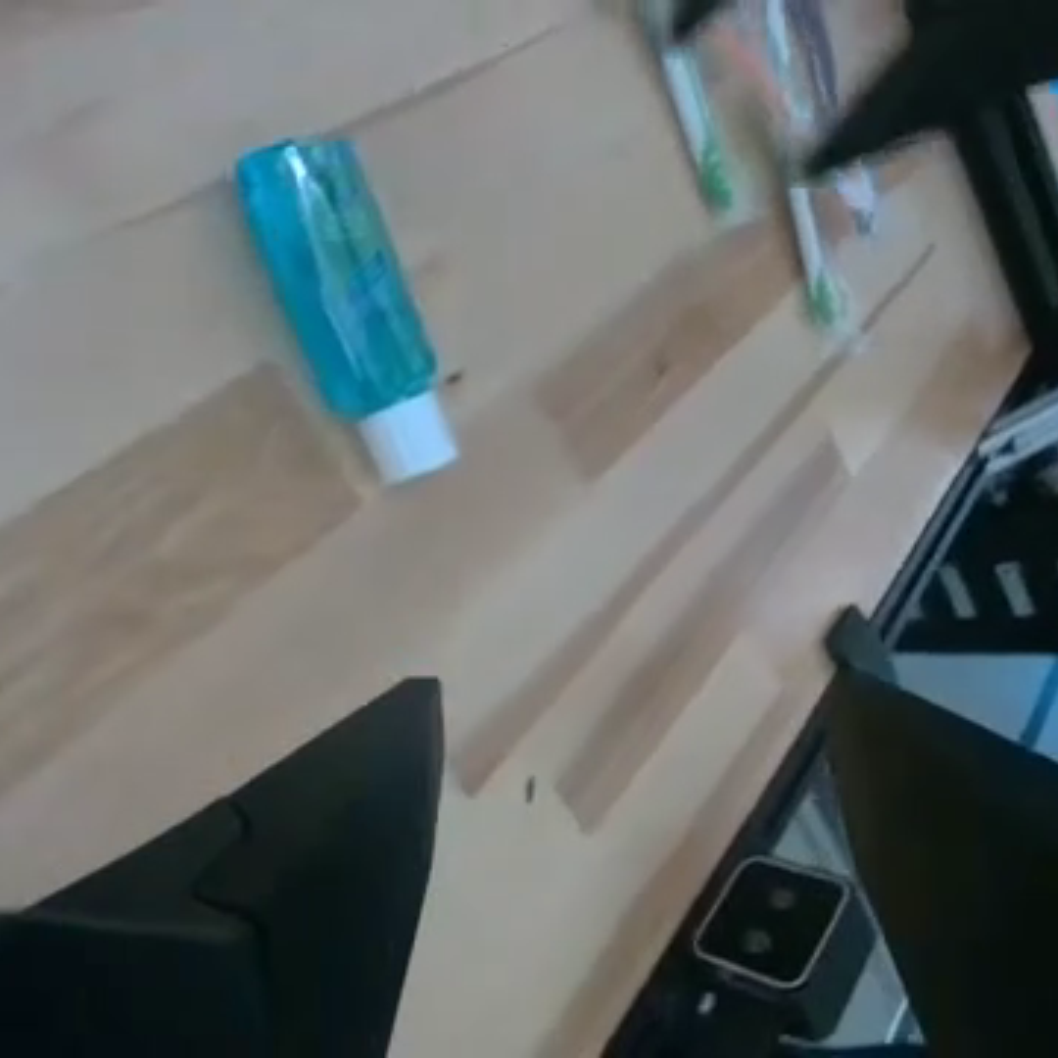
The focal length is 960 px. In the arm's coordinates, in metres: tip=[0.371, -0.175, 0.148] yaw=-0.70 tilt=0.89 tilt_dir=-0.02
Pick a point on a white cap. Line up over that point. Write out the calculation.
White cap: pixel (409, 439)
Going straight down, the gripper lands at: (148, 699)
Error right in the picture ≈ 0.056 m
Error up in the picture ≈ 0.068 m
Picture right, in the arm's axes = (cos(yaw), sin(yaw)) = (cos(-0.70), sin(-0.70)) = (0.765, -0.644)
Picture up, in the arm's axes = (-sin(yaw), cos(yaw)) = (0.644, 0.765)
Move = error right × picture right + error up × picture up = 0.056 × (0.765, -0.644) + 0.068 × (0.644, 0.765) = (0.087, 0.016) m
Goal = tip + move = (0.371, -0.175) + (0.087, 0.016) = (0.458, -0.159) m
Length of the move = √(0.087² + 0.016²) = 0.088 m
Lined up before the move (within 0.02 m)? 0.088 ≥ 0.02, so no
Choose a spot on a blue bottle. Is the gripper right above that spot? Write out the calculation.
Blue bottle: pixel (310, 207)
Going straight down, the gripper lands at: (148, 699)
Error right in the picture ≈ 0.024 m
Error up in the picture ≈ 0.124 m
Picture right, in the arm's axes = (cos(yaw), sin(yaw)) = (cos(-0.70), sin(-0.70)) = (0.765, -0.644)
Picture up, in the arm's axes = (-sin(yaw), cos(yaw)) = (0.644, 0.765)
Move = error right × picture right + error up × picture up = 0.024 × (0.765, -0.644) + 0.124 × (0.644, 0.765) = (0.098, 0.079) m
Goal = tip + move = (0.371, -0.175) + (0.098, 0.079) = (0.469, -0.096) m
Length of the move = √(0.098² + 0.079²) = 0.126 m
Lined up (within 0.02 m)? 0.126 ≥ 0.02, so no
